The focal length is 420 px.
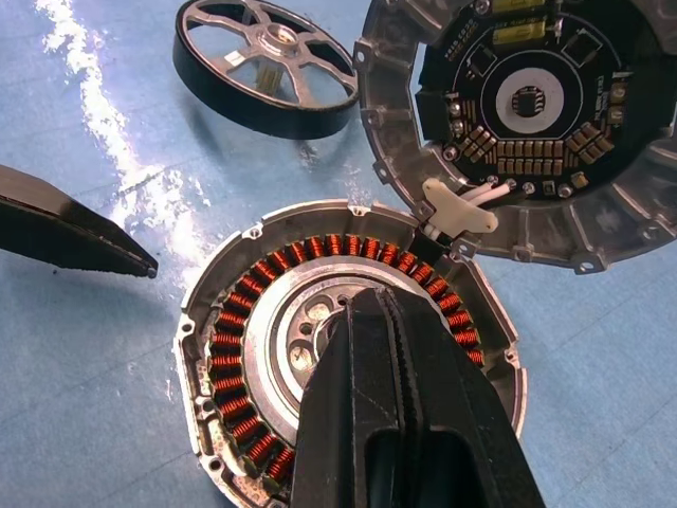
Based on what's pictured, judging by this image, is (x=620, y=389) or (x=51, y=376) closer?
(x=51, y=376)

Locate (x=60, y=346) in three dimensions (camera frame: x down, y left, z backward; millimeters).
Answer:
(30, 90, -138)

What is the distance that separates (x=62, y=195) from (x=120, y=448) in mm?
78

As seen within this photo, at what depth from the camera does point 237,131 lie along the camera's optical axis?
0.20 m

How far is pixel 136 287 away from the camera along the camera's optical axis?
0.15m

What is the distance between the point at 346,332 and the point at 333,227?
0.218 feet

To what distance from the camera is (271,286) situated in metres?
0.13

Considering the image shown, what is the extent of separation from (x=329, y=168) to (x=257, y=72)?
53 millimetres

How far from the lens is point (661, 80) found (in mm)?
87

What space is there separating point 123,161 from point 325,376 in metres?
0.16

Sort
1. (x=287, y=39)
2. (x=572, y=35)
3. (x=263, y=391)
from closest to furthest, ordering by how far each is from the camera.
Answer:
(x=572, y=35)
(x=263, y=391)
(x=287, y=39)

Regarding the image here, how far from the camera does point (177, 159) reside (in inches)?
7.40

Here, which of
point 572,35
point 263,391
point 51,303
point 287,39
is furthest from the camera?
point 287,39

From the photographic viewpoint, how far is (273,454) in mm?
110

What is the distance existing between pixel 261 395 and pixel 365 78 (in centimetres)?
9.3

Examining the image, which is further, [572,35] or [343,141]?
[343,141]

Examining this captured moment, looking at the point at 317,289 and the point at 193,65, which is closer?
the point at 317,289

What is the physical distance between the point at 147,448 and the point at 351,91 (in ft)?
0.55

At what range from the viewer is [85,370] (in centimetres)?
13.5

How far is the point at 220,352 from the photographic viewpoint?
0.12 m

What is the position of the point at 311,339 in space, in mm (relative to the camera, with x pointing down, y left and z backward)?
(25, 6, -124)

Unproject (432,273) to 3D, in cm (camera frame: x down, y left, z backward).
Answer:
(0.6, -3.3, -13.9)

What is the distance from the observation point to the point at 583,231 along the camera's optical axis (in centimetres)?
11.0
